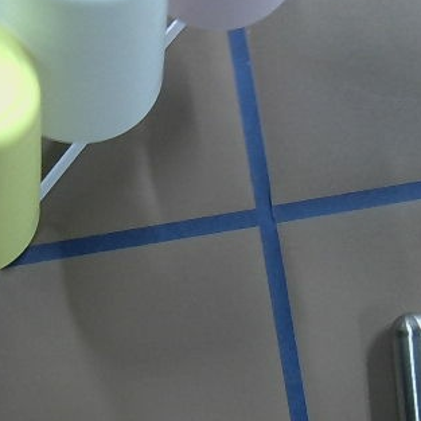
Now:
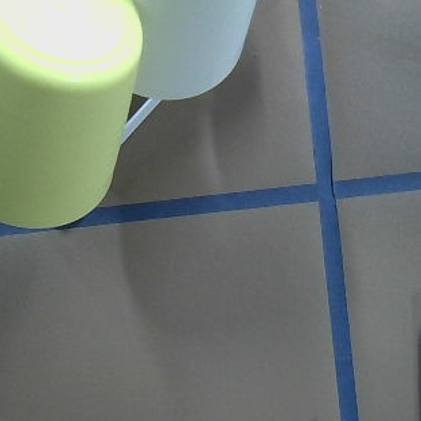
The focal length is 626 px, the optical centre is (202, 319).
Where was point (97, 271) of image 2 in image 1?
[41, 308]
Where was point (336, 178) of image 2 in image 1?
[275, 202]
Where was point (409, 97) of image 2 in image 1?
[343, 117]
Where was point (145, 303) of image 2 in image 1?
[92, 338]
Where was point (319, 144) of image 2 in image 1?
[256, 169]
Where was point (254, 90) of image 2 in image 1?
[188, 118]
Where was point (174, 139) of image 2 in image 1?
[110, 171]
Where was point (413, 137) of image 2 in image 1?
[350, 157]
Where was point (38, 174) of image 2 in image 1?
out of view
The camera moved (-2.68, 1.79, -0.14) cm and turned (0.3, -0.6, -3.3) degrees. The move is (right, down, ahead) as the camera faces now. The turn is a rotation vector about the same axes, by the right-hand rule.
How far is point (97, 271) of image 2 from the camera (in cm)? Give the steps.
Same point in image 1: (41, 308)
Lens distortion: small
With the camera's turn undone = (41, 308) rotated by (-0.3, 0.6, 3.3) degrees = (49, 302)
Disparity in x = 49 - 97 = -48 px
Pixels from centre = 49 - 202 = -153 px
Depth = (focal length · move right - pixels from centre · move ahead) / disparity = (626 · (-2.68) - (-153) · (-0.14)) / (-48) = (-1677.68 - 21.42) / (-48) = -1699.1 / (-48) = 35.4 cm
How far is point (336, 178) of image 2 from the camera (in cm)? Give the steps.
Same point in image 1: (275, 202)
Lens distortion: small
With the camera's turn undone = (275, 202) rotated by (-0.3, 0.6, 3.3) degrees = (288, 210)
Disparity in x = 288 - 336 = -48 px
Pixels from centre = 288 - 202 = 86 px
Depth = (focal length · move right - pixels from centre · move ahead) / disparity = (626 · (-2.68) - 86 · (-0.14)) / (-48) = (-1677.68 - (-12.04)) / (-48) = -1665.64 / (-48) = 34.7 cm
